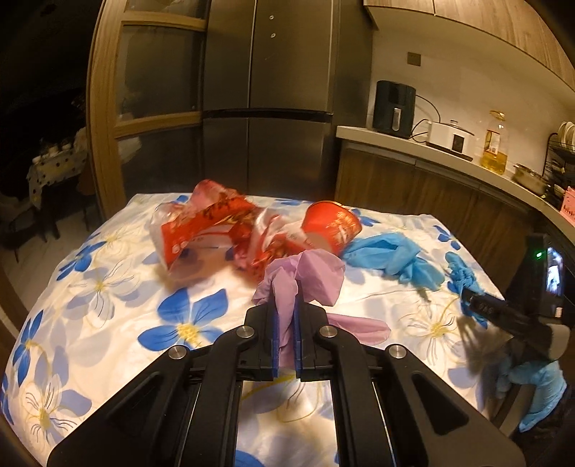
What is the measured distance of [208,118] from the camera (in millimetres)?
1002

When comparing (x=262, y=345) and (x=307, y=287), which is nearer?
(x=262, y=345)

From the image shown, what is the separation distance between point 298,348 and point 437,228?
0.516 metres

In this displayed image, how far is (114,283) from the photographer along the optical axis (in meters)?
0.202

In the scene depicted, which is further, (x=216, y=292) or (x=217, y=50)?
(x=217, y=50)

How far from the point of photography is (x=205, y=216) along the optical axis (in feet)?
0.638

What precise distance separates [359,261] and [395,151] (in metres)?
0.680

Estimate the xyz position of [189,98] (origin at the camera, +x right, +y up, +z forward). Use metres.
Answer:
(-0.555, 0.792, 1.018)

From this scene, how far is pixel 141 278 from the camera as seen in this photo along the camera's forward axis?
218mm

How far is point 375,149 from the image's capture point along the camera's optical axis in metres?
0.787

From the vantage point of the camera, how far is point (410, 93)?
0.846m

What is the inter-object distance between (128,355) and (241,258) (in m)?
0.157

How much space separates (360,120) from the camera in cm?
107.7

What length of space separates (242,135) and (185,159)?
17.48 inches

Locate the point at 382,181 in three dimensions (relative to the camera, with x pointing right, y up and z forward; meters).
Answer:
(0.391, 0.219, 0.827)

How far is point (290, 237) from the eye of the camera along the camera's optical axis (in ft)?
0.746

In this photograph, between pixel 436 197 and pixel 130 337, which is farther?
pixel 436 197
